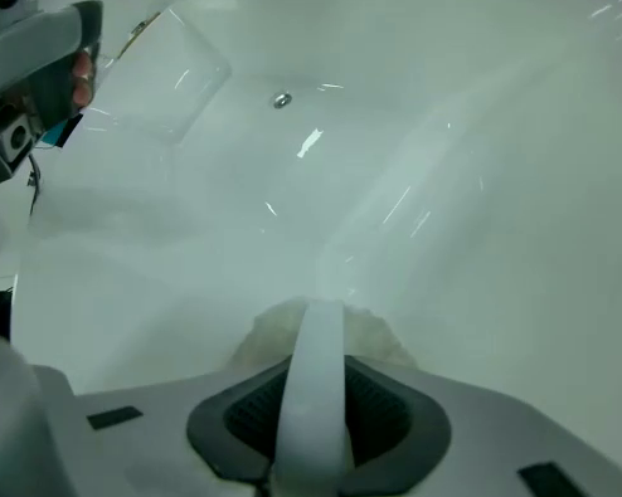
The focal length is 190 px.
Query: Given 0.34 m, is the spot at <327, 186> nearer the camera than that?
[A] No
[B] Yes
Result: [A] No
Query: Camera distance of the spot at <218, 130>?
[A] 0.68 m
[B] 0.39 m
Result: [A] 0.68 m
Query: Compute the depth of the spot at <226, 108> in camera coordinates.
[A] 0.44 m
[B] 1.71 m
[C] 0.69 m
[D] 1.08 m
Result: [C] 0.69 m
Query: What depth would a depth sensor at the camera report for the spot at <291, 203>?
[A] 0.49 m
[B] 0.77 m
Result: [A] 0.49 m
Query: How far does the spot at <360, 97> lie from the point of view of this shot?
[A] 3.62 m
[B] 1.82 m
[C] 0.92 m
[D] 0.46 m
Result: [D] 0.46 m
Query: What is the distance between the camera and the spot at <319, 183>?
[A] 0.30 m
[B] 0.47 m
Result: [B] 0.47 m
Query: From where this photo was taken, how far away is the spot at <169, 175>?
[A] 0.67 m
[B] 1.38 m
Result: [A] 0.67 m
